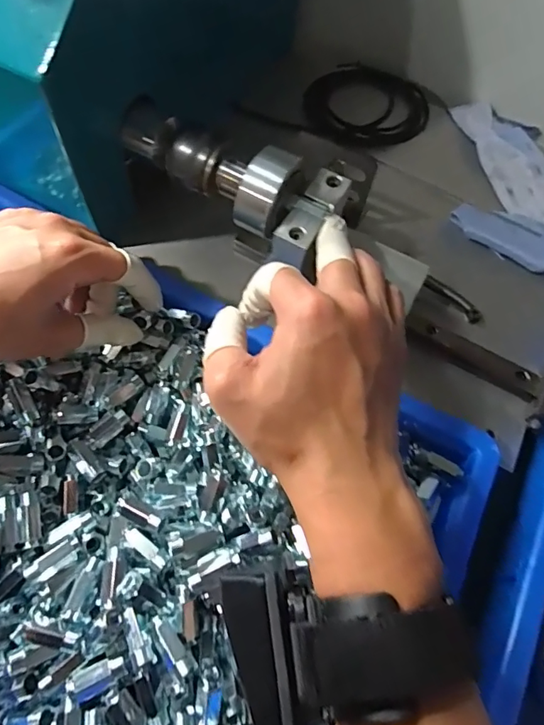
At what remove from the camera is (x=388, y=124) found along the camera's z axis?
410mm

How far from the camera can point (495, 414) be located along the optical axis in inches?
12.74

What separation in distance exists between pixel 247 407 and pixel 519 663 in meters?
0.17

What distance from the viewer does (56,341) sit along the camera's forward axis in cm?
25.4

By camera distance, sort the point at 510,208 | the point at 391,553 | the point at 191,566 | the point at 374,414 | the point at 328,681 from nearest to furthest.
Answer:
the point at 328,681, the point at 391,553, the point at 374,414, the point at 191,566, the point at 510,208

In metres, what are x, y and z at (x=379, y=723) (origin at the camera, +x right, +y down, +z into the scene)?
(0.034, 0.114, 0.174)

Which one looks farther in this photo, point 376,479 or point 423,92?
point 423,92

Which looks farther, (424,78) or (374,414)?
(424,78)

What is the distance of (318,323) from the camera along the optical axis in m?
0.21

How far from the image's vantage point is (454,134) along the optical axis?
0.41 meters

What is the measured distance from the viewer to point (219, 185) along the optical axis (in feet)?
0.95

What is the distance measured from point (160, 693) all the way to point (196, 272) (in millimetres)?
253

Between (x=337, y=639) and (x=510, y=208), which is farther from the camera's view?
(x=510, y=208)

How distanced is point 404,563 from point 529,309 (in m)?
0.24

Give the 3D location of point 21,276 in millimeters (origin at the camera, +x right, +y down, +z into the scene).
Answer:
(-121, -42, 224)

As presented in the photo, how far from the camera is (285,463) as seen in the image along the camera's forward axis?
0.693 feet

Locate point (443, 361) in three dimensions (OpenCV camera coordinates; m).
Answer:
(0.113, -0.003, 0.330)

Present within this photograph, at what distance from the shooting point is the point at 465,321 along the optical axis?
345 mm

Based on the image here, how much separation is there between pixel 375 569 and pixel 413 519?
29 mm

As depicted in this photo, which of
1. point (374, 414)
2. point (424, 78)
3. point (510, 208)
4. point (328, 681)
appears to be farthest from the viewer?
point (424, 78)

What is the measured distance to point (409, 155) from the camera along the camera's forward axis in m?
0.41

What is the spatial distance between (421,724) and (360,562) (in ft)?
0.16

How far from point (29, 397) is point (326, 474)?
0.19 meters
